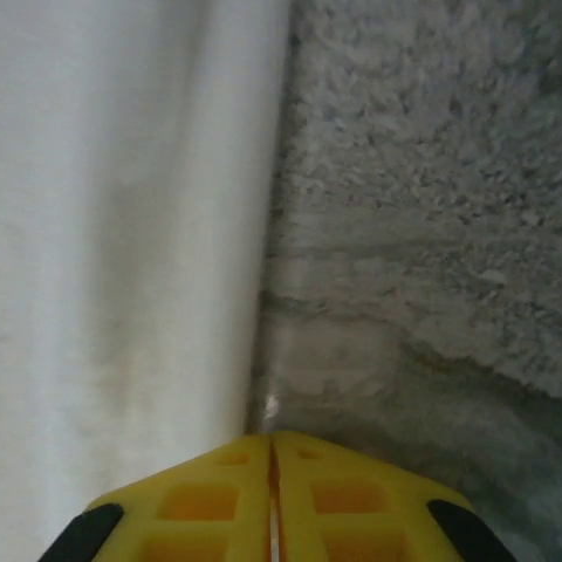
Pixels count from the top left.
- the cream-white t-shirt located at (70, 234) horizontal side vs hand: left
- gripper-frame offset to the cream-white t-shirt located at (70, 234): left 4.6 cm, then up 3.8 cm, then forward 2.8 cm
